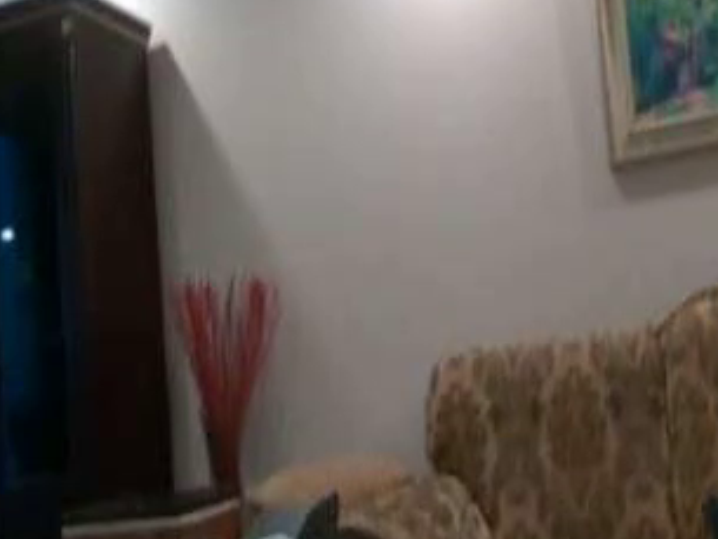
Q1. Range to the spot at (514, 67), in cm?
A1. The camera is 267.8 cm from the spot at (514, 67).

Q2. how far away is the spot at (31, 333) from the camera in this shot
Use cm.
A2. The spot at (31, 333) sits about 298.7 cm away.

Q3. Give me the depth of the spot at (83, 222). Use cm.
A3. About 293.5 cm.

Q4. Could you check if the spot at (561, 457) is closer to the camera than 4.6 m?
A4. yes

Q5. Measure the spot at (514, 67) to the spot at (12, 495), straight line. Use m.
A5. 2.138 m

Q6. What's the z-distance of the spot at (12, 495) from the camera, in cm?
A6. Roughly 297.6 cm from the viewpoint.

